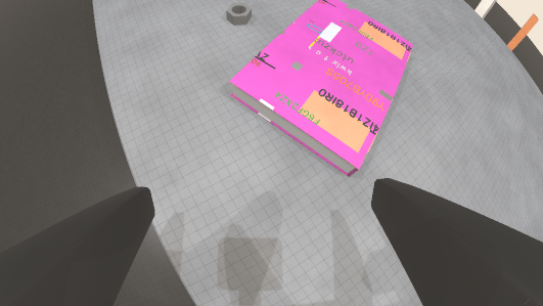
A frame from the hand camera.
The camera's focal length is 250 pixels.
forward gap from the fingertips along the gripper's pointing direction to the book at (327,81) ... 116 mm.
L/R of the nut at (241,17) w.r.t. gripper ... Left.
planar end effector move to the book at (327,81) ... 59 mm right, 48 mm up.
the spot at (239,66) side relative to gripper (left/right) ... Left.
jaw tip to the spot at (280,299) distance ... 102 mm.
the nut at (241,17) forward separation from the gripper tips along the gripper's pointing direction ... 182 mm.
